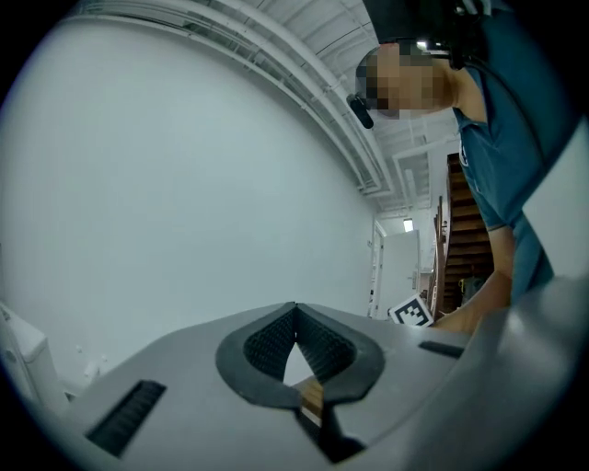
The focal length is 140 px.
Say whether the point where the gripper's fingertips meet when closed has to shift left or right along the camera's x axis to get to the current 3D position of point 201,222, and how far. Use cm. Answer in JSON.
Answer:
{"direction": "left", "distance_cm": 45.6}

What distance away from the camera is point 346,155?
4.733 ft

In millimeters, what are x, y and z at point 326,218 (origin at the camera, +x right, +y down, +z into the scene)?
(303, -165, 1319)

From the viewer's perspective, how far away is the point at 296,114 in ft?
3.742

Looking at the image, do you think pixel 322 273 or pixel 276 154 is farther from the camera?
pixel 322 273

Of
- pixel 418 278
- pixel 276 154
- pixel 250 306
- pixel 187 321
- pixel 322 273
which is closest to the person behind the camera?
pixel 187 321

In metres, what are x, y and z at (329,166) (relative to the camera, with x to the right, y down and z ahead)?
(0.385, -0.775, 1.452)

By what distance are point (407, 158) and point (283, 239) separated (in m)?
2.157

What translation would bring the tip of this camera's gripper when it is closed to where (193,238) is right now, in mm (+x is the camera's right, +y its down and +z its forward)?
(-478, -38, 454)

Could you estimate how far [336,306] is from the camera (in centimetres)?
137.0

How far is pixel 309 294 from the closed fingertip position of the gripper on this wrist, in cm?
107.0

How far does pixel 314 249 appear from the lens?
1158 millimetres

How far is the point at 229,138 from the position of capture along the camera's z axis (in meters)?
0.692

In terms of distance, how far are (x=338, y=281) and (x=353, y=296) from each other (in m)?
0.537

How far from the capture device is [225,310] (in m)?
0.631

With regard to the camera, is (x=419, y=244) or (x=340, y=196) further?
(x=419, y=244)

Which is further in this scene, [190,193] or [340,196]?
[340,196]

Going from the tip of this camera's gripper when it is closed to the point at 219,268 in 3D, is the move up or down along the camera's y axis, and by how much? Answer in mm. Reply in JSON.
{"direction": "down", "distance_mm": 110}

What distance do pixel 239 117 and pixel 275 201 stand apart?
64.8 centimetres

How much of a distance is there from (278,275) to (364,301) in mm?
1882

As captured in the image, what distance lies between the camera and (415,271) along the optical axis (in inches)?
85.83

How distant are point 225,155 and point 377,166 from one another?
1.836 m

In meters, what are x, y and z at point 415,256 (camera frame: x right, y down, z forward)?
(2.418, 0.417, 2.262)

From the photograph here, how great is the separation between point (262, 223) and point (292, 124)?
0.997 metres

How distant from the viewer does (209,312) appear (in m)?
0.575

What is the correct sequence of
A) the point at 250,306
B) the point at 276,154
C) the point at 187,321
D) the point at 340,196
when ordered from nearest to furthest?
the point at 187,321, the point at 250,306, the point at 276,154, the point at 340,196

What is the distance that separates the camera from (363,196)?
86.32 inches
